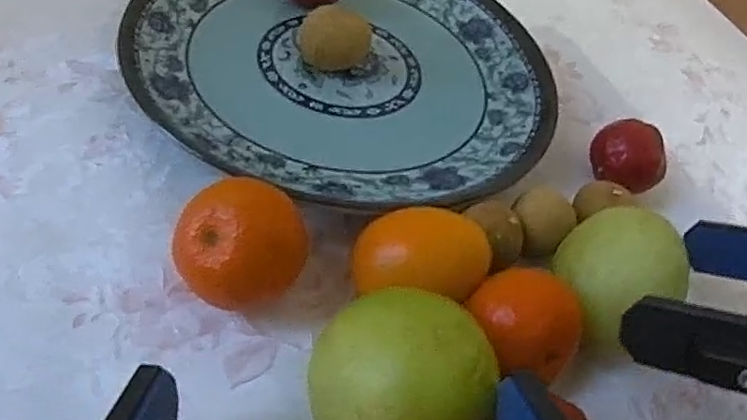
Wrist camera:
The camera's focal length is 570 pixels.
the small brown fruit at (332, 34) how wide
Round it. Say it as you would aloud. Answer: three centimetres
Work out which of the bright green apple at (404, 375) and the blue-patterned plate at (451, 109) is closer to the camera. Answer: the bright green apple
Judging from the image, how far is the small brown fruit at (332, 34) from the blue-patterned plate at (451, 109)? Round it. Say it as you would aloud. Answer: six centimetres
